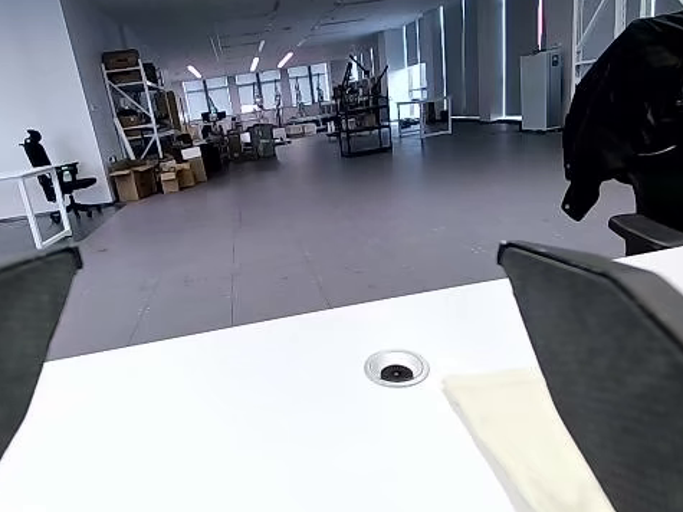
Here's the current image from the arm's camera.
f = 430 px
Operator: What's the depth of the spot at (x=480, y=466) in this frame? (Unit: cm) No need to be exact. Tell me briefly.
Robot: Maybe 33 centimetres.
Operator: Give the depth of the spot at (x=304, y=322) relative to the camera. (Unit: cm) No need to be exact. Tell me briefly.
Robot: 55 centimetres.
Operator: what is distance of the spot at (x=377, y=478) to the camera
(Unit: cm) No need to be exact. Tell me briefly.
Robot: 32 centimetres.
